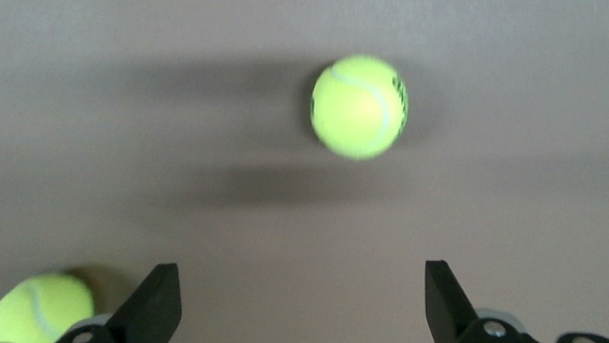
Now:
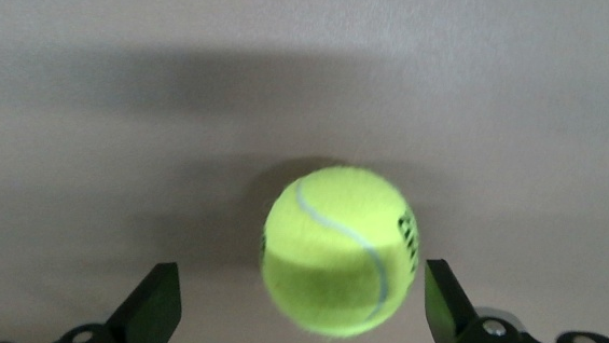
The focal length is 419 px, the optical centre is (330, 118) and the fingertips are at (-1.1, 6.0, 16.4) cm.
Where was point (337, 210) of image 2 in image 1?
[355, 73]
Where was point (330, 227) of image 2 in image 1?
[351, 83]
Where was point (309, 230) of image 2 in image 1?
[339, 88]
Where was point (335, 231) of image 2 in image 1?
[354, 85]
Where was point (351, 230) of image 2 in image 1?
[363, 82]
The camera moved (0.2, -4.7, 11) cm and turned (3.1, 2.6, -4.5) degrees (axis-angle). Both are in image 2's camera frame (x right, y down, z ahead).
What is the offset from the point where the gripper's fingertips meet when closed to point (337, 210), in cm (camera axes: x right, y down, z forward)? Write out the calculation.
In image 1: (355, 73)
Lens distortion: small
With the camera's turn undone = (355, 73) rotated by (-3.1, -2.6, 4.5) degrees = (338, 97)
Parallax in y = 97 − 210 = -113 px
Pixels from centre = 97 − 118 = -21 px
Depth = (focal length × move down − pixels from centre × move ahead) ÷ parallax = (419 × (-4.7) − (-21) × 11) ÷ (-113) = (-1969.3 − (-231)) ÷ (-113) = -1738.3 ÷ (-113) = 15.4 cm
Right of the camera = (x − centre x) × depth ÷ focal length = (337 − 330) × 15.4 ÷ 419 = 0.3 cm
Down from the camera = (y − centre y) × depth ÷ focal length = (210 − 118) × 15.4 ÷ 419 = 3.4 cm
From the fingertips = (right, down, depth) − fingertips = (0.3, 3.4, 15.4) − (-1.1, 6.0, 16.4) = (1.4, -2.6, -1.0) cm
Between the fingers? no
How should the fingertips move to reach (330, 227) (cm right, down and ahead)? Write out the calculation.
In image 1: (351, 83)
Lens distortion: small
With the camera's turn undone = (351, 83) rotated by (-3.1, -2.6, 4.5) degrees = (334, 107)
Parallax in y = 107 − 227 = -120 px
Pixels from centre = 107 − 118 = -11 px
Depth = (focal length × move down − pixels from centre × move ahead) ÷ parallax = (419 × (-4.7) − (-11) × 11) ÷ (-120) = (-1969.3 − (-121)) ÷ (-120) = -1848.3 ÷ (-120) = 15.4 cm
Right of the camera = (x − centre x) × depth ÷ focal length = (330 − 330) × 15.4 ÷ 419 = 0.0 cm
Down from the camera = (y − centre y) × depth ÷ focal length = (227 − 118) × 15.4 ÷ 419 = 4.0 cm
From the fingertips = (right, down, depth) − fingertips = (0.0, 4.0, 15.4) − (-1.1, 6.0, 16.4) = (1.1, -2.0, -1.0) cm
Between the fingers? no
